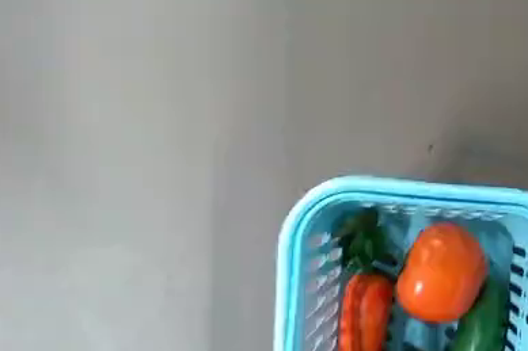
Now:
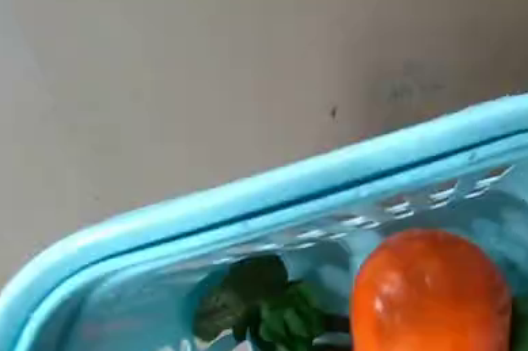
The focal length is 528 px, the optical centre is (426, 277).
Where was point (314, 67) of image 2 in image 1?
[429, 119]
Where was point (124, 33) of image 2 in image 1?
[337, 63]
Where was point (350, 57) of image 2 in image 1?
[450, 122]
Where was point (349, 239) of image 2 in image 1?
[413, 216]
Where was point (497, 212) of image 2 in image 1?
[495, 233]
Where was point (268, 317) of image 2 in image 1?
[358, 240]
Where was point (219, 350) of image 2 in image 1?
[332, 246]
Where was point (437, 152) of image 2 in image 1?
[483, 201]
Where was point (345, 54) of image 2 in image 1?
[448, 119]
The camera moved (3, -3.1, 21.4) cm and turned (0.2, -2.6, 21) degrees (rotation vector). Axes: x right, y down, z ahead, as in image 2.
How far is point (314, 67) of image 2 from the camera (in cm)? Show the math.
Match in image 1: (429, 119)
Lens distortion: small
Without the rotation = (429, 119) rotated by (-0.2, 2.6, -21) degrees = (396, 126)
Shift in x = 396 - 314 = 82 px
Pixels from centre = 396 - 426 = -30 px
Depth = (focal length * move right - pixels from centre * move ahead) / shift = (528 * 3 - (-30) * 21.4) / 82 = (1584 - (-642)) / 82 = 2226 / 82 = 27.1 cm
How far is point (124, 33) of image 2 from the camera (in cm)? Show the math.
Match in image 1: (337, 63)
Lens distortion: small
Without the rotation = (337, 63) rotated by (-0.2, 2.6, -21) degrees = (292, 108)
Shift in x = 292 - 124 = 168 px
Pixels from centre = 292 - 426 = -134 px
Depth = (focal length * move right - pixels from centre * move ahead) / shift = (528 * 3 - (-134) * 21.4) / 168 = (1584 - (-2867.6)) / 168 = 4451.6 / 168 = 26.5 cm
